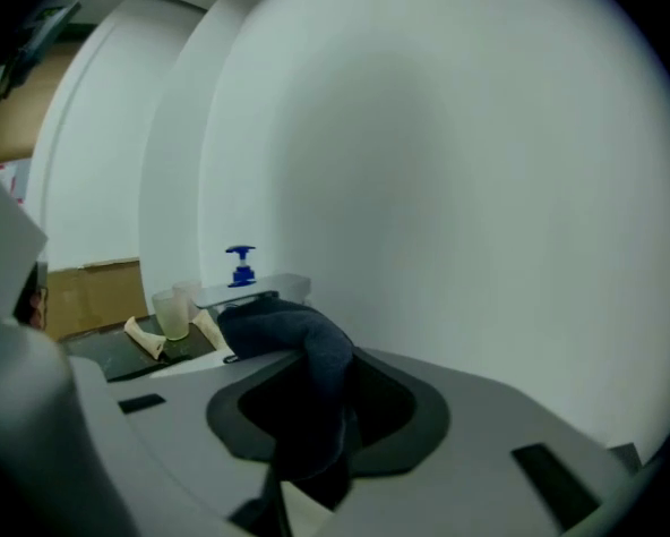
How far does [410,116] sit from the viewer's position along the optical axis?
0.130m

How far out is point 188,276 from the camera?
482 mm

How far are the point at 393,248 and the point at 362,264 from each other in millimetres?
37

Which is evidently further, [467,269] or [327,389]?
[467,269]

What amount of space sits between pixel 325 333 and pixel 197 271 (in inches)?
24.94

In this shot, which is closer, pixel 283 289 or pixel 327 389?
pixel 327 389

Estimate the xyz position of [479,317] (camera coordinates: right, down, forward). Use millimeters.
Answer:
(131, 45, 128)

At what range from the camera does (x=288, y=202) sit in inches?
9.21

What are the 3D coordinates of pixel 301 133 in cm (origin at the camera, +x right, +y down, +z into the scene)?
(-4.6, -19.6, 20.5)

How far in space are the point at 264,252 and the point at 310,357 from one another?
230 millimetres

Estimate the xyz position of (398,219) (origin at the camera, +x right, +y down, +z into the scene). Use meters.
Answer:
(0.062, -0.047, 0.157)

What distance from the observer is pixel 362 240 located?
0.181m

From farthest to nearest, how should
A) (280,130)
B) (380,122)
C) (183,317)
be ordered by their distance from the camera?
(183,317) > (280,130) > (380,122)

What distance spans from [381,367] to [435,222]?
0.129 metres

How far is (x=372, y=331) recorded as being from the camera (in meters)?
0.189

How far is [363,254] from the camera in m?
0.183

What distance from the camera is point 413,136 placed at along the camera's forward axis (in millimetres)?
134

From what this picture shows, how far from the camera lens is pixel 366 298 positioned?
18.9 cm

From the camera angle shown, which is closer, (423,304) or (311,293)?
(423,304)

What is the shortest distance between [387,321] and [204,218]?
58.5 cm

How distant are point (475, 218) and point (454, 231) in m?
0.022

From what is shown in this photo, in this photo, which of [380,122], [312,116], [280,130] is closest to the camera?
[380,122]

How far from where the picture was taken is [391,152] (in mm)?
149
